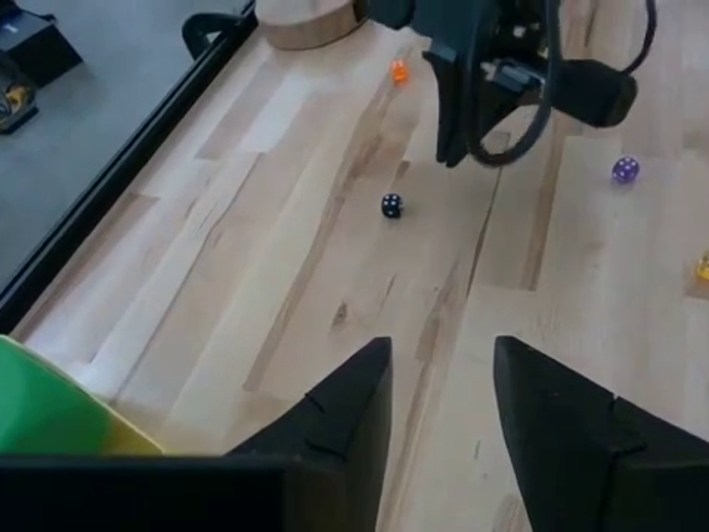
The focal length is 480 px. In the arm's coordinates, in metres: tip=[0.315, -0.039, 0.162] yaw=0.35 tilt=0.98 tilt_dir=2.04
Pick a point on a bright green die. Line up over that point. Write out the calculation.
Bright green die: at (5, 408)
Spot straight below the gripper: (483, 499)
Offset right in the picture ≈ -0.232 m
Offset up in the picture ≈ 0.035 m
Picture right, in the arm's axes = (cos(yaw), sin(yaw)) = (cos(0.35), sin(0.35)) = (0.939, 0.343)
Picture up, in the arm's axes = (-sin(yaw), cos(yaw)) = (-0.343, 0.939)
Move = offset right · picture right + offset up · picture up = -0.232 · (0.939, 0.343) + 0.035 · (-0.343, 0.939) = (-0.230, -0.047) m
Target = tip + move = (0.315, -0.039) + (-0.230, -0.047) = (0.085, -0.086) m
Distance to move = √((-0.230)² + (-0.047)²) = 0.235 m
Already lined up (within 0.02 m)? 0.235 ≥ 0.02, so no
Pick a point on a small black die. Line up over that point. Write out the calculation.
Small black die: at (392, 204)
Spot straight below the gripper: (483, 499)
Offset right in the picture ≈ -0.049 m
Offset up in the picture ≈ 0.210 m
Picture right, in the arm's axes = (cos(yaw), sin(yaw)) = (cos(0.35), sin(0.35)) = (0.939, 0.343)
Picture up, in the arm's axes = (-sin(yaw), cos(yaw)) = (-0.343, 0.939)
Move = offset right · picture right + offset up · picture up = -0.049 · (0.939, 0.343) + 0.210 · (-0.343, 0.939) = (-0.118, 0.180) m
Target = tip + move = (0.315, -0.039) + (-0.118, 0.180) = (0.197, 0.141) m
Distance to move = √((-0.118)² + 0.180²) = 0.215 m
Already lined up (within 0.02 m)? 0.215 ≥ 0.02, so no
